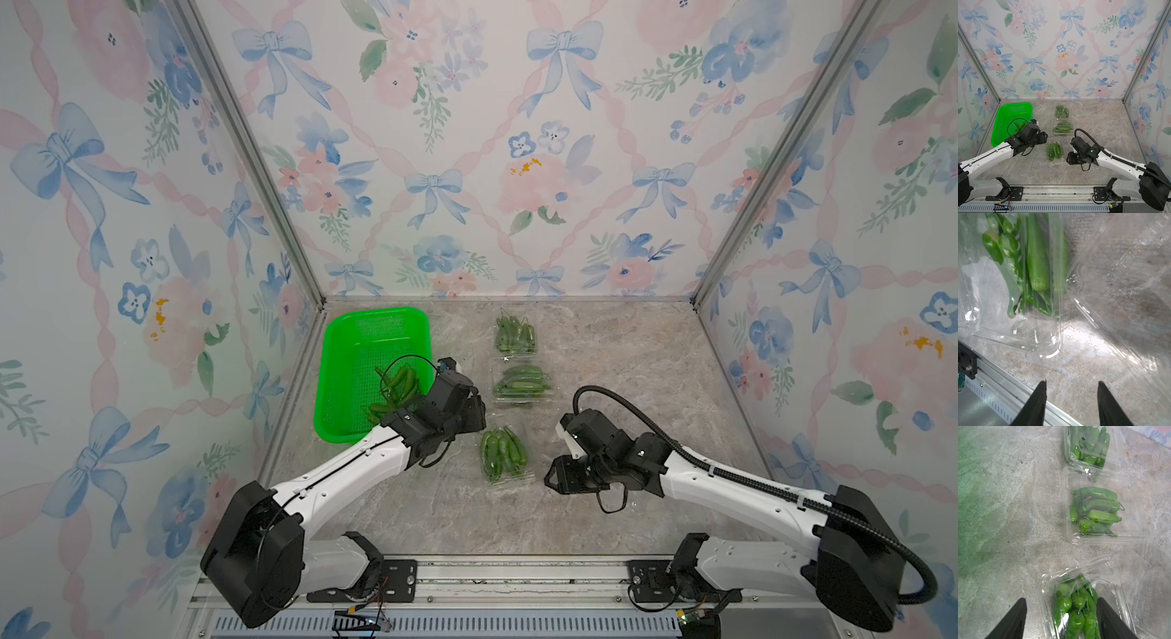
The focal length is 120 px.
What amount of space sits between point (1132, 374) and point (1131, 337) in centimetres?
4.3

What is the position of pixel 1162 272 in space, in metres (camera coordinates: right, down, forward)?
(0.094, -0.042, 0.107)

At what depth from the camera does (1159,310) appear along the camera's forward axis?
0.371 ft

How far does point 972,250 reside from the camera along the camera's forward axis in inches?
9.64

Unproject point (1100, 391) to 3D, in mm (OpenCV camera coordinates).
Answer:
(25, 47, 81)

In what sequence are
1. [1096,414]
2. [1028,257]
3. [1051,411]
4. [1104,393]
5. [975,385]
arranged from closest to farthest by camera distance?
[1104,393]
[1028,257]
[1096,414]
[1051,411]
[975,385]

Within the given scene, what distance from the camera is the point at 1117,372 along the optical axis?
145 mm

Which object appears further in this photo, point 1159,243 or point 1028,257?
point 1028,257

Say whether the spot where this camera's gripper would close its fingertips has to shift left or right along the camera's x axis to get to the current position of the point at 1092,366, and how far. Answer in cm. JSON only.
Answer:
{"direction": "right", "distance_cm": 3.0}

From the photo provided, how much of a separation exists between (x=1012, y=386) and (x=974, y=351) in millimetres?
139

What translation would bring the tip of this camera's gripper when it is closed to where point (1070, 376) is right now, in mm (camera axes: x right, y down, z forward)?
(1, 30, 87)

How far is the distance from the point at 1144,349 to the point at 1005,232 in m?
0.190

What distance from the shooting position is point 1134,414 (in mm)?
144

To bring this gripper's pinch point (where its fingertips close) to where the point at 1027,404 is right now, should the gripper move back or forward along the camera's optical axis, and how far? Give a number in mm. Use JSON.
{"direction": "back", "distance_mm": 23}

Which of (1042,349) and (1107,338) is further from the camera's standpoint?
(1042,349)

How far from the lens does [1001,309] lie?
0.765ft

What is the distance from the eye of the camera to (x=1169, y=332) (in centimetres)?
11.2

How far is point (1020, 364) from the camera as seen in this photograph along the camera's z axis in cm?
23.6

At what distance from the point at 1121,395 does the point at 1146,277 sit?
0.136m

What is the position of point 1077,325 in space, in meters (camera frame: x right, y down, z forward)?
(0.018, 0.007, 0.161)

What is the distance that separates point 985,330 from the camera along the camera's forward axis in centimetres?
27.3

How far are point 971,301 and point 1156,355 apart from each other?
351 millimetres

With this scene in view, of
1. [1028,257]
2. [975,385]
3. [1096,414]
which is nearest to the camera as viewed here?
[1028,257]

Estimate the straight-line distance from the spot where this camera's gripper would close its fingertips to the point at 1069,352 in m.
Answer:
0.081

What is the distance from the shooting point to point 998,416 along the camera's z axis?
1.023 feet

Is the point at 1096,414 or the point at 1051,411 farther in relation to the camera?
the point at 1051,411

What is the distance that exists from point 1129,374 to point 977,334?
0.318 metres
